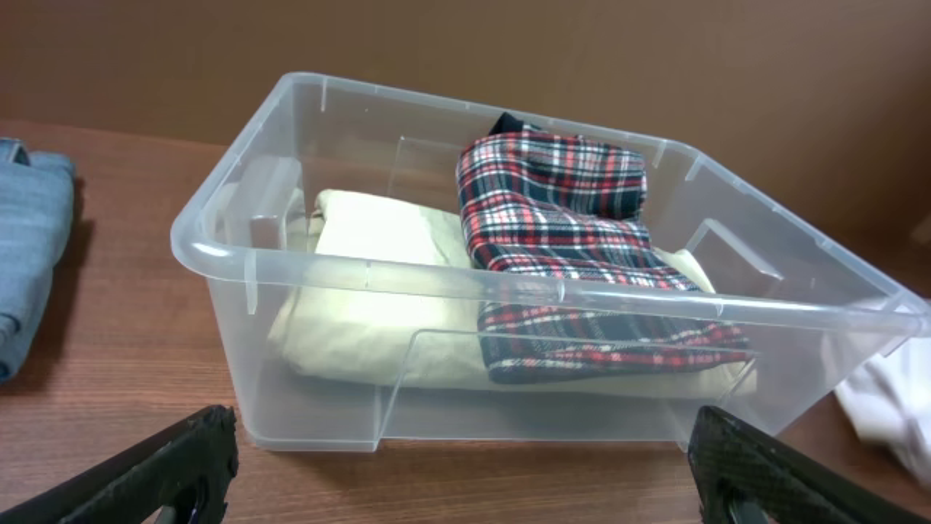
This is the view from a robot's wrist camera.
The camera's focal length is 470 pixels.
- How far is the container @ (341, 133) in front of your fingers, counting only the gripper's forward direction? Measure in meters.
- Estimated 0.330 m.
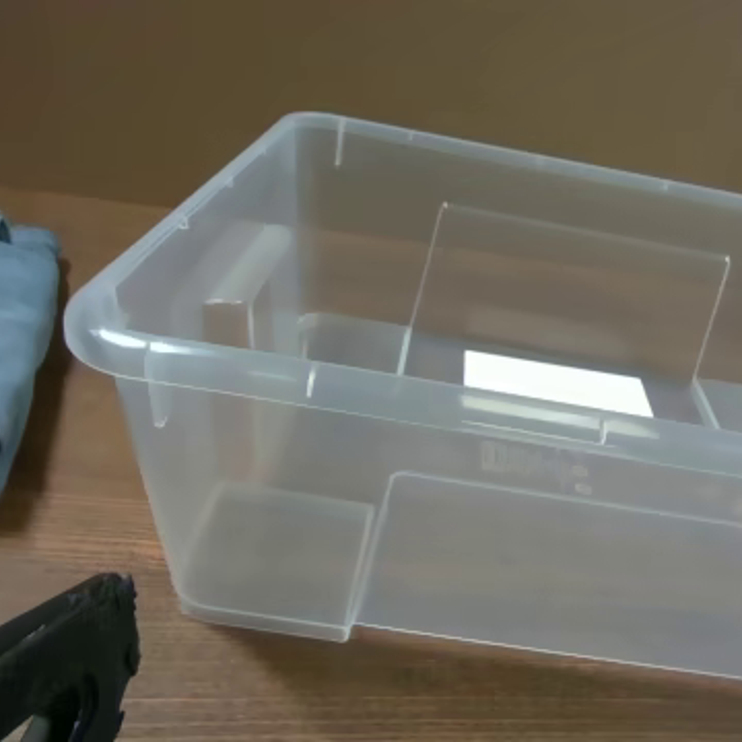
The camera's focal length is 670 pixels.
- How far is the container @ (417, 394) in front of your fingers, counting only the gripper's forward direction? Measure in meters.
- Estimated 0.084 m.
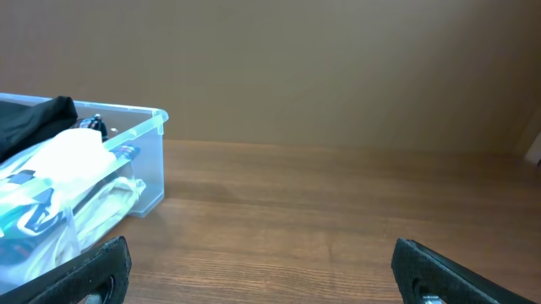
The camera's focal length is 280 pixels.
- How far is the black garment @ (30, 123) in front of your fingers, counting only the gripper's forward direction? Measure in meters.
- Estimated 0.257 m.
